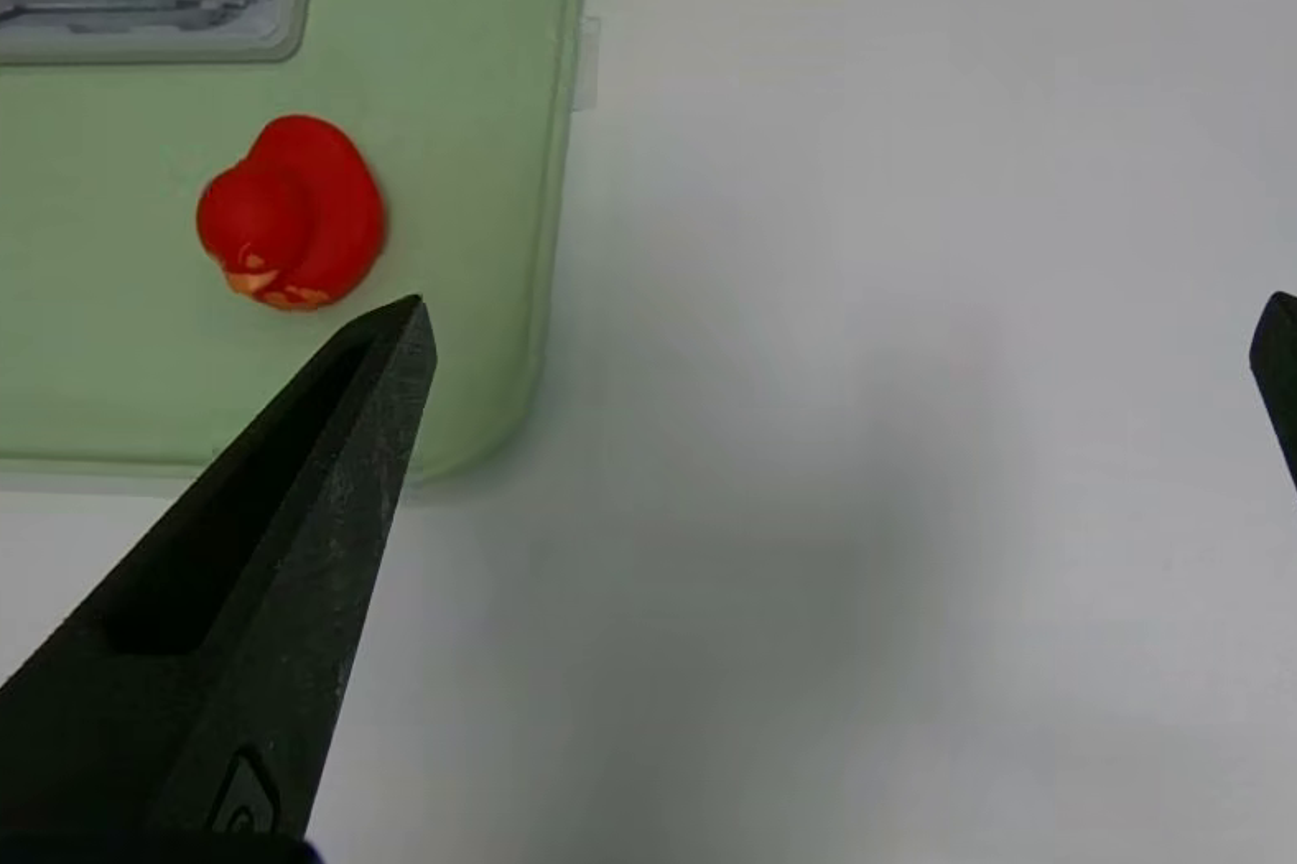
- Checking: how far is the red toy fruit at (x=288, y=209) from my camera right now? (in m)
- 0.258 meters
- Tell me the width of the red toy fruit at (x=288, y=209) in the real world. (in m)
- 0.047 meters
